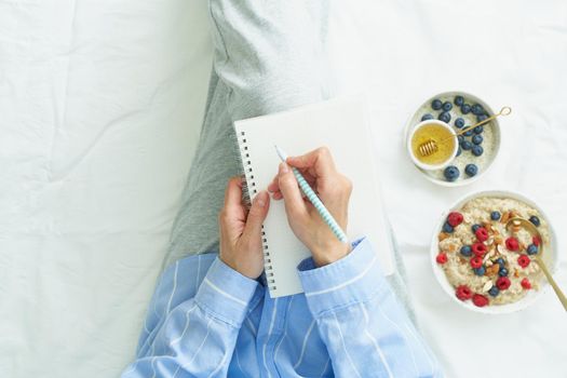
[request] What's the ceramic dish at pixel column 512, row 267's width? Use a full sentence.
[reply] The real width of the ceramic dish at pixel column 512, row 267 is roughly 15.7 cm.
[request] Would the white notebook at pixel column 349, row 162 go between two walls 7 cm apart? (yes/no)
[reply] no
[request] What's the blue pen's width? Use a full sentence.
[reply] From the image, the width of the blue pen is estimated at 0.8 cm.
